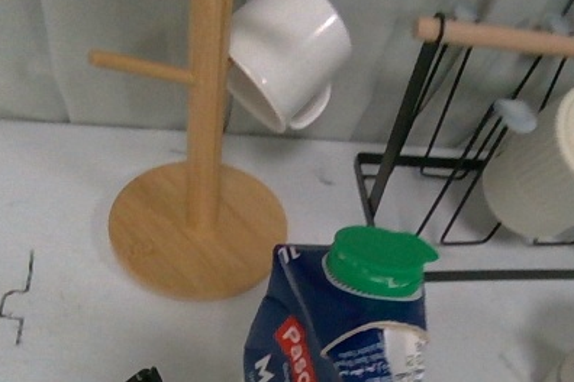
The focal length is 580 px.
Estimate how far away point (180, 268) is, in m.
0.391
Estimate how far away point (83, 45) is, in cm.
38.7
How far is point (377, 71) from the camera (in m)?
0.441
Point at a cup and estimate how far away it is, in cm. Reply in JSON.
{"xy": [290, 41], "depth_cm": 32.8}
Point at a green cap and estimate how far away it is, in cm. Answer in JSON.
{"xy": [381, 262], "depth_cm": 17.8}
